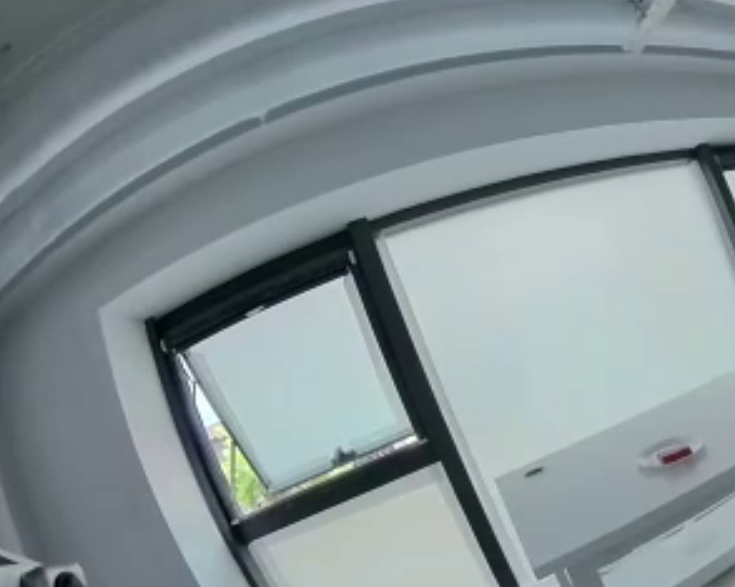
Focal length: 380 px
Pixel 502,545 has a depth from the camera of 111 centimetres.
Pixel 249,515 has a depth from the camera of 131 centimetres.
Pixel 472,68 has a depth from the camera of 114 centimetres.
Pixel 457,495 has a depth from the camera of 118 centimetres.
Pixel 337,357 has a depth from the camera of 142 centimetres.
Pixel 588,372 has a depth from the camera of 123 centimetres.
